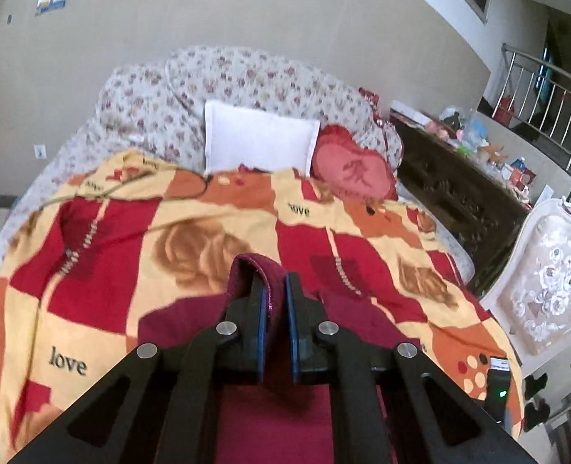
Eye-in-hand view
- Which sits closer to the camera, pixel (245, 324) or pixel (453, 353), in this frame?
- Pixel (245, 324) is closest.
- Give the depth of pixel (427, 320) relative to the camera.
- About 452 millimetres.
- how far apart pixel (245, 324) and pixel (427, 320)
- approx 502 millimetres
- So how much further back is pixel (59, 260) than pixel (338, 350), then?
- I'd say 215 millimetres.
